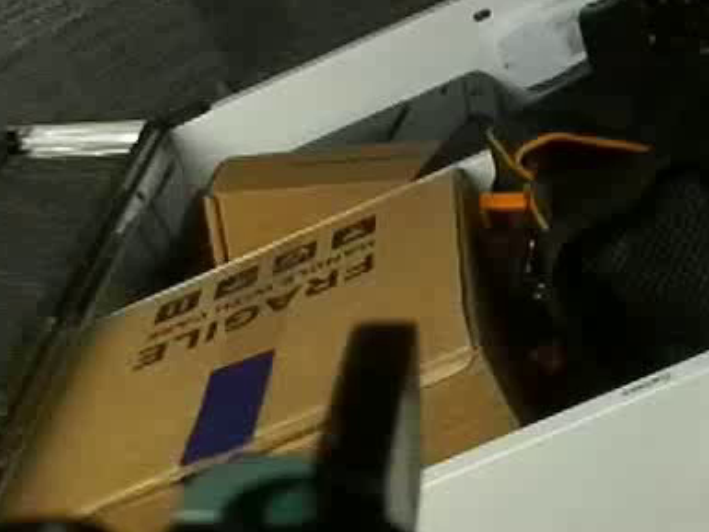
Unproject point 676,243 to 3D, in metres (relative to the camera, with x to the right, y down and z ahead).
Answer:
(0.219, -0.015, 0.899)

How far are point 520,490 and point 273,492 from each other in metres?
0.609

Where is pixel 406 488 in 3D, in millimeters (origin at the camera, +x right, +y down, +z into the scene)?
(5, 23, 137)

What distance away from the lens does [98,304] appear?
1215 mm

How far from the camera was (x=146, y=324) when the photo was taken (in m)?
1.117

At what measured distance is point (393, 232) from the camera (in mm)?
1053

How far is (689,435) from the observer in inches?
27.37

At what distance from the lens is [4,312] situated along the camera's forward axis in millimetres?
1139

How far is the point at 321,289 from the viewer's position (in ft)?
3.317

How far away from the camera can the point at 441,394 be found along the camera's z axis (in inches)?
32.49

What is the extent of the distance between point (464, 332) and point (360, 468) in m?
0.728

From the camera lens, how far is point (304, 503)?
4.55 inches

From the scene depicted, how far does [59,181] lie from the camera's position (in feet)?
4.810

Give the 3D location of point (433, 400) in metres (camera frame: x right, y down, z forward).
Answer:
(0.049, 0.083, 0.828)
